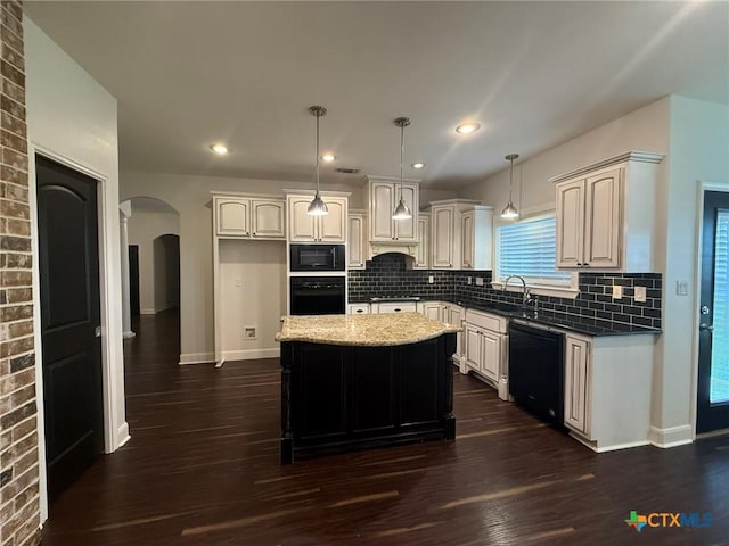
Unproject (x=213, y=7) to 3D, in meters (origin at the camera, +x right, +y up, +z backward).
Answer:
(-0.75, 1.33, -1.60)

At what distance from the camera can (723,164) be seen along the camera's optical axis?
8.43 feet

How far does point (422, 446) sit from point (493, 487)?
62 cm

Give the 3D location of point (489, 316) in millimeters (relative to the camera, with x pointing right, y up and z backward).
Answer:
(1429, -502, -3662)

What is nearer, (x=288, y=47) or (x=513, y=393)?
(x=288, y=47)

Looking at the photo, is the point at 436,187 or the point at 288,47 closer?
the point at 288,47

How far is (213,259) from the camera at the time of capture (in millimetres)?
4480

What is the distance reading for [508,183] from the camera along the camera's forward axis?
14.0ft

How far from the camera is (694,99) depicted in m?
2.48

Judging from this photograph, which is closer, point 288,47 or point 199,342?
point 288,47

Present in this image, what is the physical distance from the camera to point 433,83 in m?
2.27

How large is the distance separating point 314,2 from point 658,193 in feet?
9.19

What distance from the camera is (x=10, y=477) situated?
1.51 m

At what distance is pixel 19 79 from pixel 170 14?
2.67 feet

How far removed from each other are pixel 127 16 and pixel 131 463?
2815 millimetres

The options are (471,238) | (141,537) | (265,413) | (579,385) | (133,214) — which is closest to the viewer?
(141,537)

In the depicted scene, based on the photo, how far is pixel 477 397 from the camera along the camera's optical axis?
346 cm

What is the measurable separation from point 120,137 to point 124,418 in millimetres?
2687

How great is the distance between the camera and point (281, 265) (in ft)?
16.1

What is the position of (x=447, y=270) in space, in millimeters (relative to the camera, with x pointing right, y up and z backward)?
(1331, 46, -5152)

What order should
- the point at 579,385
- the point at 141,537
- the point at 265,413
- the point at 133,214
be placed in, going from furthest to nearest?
1. the point at 133,214
2. the point at 265,413
3. the point at 579,385
4. the point at 141,537

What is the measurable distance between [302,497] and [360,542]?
0.48 meters

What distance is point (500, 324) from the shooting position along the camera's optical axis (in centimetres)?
346
